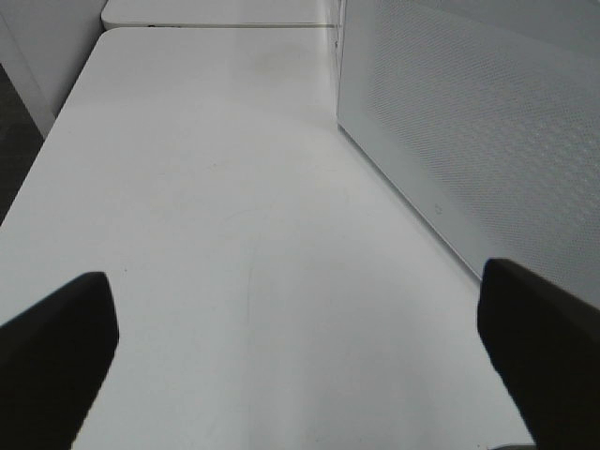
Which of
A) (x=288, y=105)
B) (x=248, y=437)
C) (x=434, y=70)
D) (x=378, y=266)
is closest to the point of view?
(x=248, y=437)

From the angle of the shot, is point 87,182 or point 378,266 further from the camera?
point 87,182

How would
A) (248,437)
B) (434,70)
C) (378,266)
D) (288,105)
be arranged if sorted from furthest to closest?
(288,105) → (378,266) → (434,70) → (248,437)

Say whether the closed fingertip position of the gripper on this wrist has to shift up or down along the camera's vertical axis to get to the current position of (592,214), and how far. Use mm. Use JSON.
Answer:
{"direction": "up", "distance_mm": 26}

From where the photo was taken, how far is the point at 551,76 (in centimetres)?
27.7

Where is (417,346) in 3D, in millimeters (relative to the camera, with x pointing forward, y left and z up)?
(374, -96, -114)

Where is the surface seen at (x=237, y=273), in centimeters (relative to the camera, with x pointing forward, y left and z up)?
(42.2, 5.5, -6.3)

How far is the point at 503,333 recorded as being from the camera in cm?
11.1

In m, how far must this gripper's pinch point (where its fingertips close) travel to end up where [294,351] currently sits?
0.266

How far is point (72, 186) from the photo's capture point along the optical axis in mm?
498

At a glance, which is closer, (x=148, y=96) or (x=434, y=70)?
(x=434, y=70)

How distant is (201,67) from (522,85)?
46.1 cm

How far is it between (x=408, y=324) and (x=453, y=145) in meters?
0.153

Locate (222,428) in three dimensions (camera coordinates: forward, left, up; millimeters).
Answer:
(334, 54, -161)

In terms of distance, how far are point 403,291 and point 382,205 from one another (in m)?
0.100

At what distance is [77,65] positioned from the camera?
65.9 cm

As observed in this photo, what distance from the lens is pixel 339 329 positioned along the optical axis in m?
0.384

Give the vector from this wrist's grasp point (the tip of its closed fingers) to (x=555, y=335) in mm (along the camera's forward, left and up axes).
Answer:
(-29, -51, 6)

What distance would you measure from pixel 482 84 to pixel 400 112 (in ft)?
0.351

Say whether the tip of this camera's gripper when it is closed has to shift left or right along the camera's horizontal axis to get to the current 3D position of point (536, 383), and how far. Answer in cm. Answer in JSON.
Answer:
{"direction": "right", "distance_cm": 5.1}

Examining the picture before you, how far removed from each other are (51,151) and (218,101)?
204 millimetres

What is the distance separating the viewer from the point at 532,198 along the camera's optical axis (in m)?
0.322

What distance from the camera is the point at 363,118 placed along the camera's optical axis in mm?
498

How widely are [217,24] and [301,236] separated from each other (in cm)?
43.5

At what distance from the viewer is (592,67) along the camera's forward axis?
9.90 inches

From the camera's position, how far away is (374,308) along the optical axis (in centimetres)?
39.7

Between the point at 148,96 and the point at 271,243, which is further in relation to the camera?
the point at 148,96
